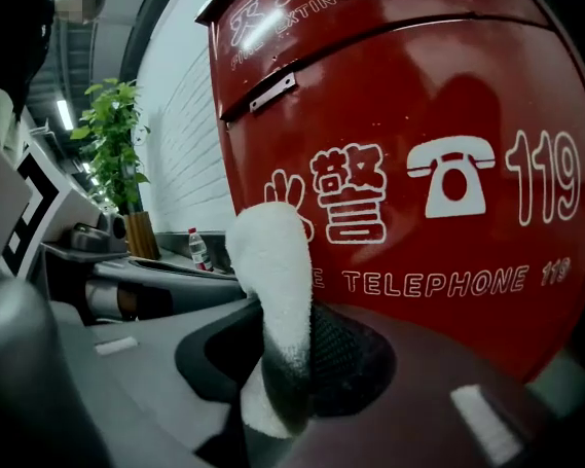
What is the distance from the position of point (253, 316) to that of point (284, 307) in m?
0.019

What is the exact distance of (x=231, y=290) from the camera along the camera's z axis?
0.340ft

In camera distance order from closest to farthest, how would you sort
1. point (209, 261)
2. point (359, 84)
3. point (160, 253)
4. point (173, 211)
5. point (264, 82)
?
point (359, 84) < point (264, 82) < point (209, 261) < point (173, 211) < point (160, 253)

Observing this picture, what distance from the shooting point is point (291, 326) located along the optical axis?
0.084 metres

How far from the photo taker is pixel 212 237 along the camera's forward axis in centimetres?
61.4

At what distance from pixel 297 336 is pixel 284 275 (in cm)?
4.0

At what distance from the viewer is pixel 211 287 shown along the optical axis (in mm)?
91

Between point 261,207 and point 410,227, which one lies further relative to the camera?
point 261,207

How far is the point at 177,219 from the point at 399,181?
3.975 ft

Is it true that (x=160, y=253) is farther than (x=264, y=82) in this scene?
Yes

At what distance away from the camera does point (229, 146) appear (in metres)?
0.133

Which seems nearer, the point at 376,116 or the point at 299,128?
the point at 376,116

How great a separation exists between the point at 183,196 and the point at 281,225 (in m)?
0.937

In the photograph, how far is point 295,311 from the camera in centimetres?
8.5

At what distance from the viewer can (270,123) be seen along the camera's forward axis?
10.1 centimetres

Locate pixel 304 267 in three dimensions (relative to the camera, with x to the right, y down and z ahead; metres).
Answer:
(0.007, 0.021, 0.093)

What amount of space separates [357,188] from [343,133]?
3.4 centimetres

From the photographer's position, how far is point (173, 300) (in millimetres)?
71

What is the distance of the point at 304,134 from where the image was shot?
0.090 metres

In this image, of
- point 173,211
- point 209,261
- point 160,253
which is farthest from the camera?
point 160,253

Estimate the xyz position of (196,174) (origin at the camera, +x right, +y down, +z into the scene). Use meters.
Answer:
(-0.446, -0.271, 0.619)

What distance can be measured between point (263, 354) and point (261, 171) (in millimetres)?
140

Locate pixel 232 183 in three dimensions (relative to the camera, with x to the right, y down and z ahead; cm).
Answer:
(-6.1, -5.1, 14.7)
